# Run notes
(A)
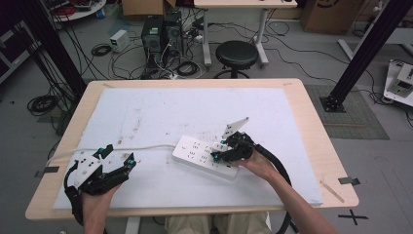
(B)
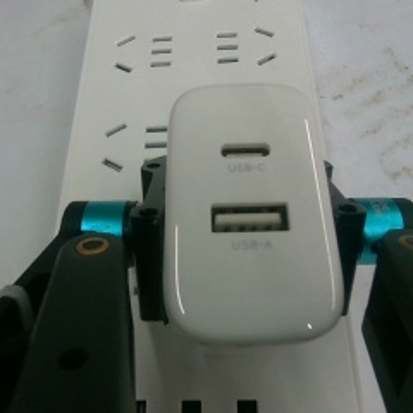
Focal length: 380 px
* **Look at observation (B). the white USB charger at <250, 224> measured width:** 3 centimeters
